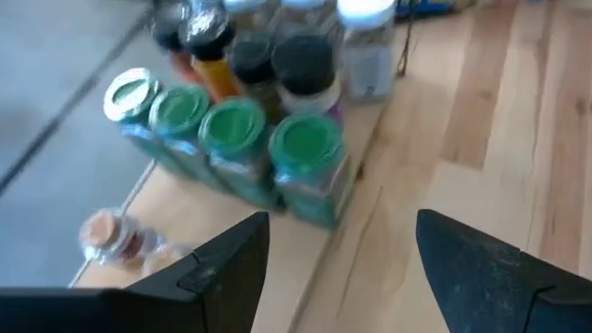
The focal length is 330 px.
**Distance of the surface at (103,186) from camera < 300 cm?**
Yes.

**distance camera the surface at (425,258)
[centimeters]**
Around 9.7 cm.

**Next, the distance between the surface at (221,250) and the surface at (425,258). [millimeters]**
Around 60 mm.

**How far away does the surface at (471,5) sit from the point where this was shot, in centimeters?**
Around 43.2 cm.

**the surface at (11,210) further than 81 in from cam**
No.

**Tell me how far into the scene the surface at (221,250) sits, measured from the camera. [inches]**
Around 3.0 in.

